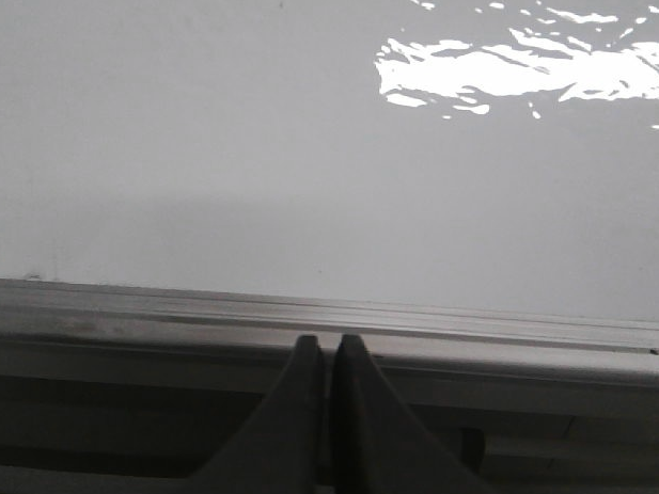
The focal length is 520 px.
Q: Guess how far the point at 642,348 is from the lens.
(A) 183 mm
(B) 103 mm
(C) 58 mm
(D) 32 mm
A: A
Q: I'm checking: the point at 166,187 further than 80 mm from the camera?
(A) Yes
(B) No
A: A
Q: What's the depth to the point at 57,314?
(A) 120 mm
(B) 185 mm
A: B
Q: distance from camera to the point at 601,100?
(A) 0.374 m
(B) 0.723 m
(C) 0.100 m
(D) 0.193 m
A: D
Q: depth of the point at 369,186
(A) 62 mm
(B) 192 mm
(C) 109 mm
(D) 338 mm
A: B
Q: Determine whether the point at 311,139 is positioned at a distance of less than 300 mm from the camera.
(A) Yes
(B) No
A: A
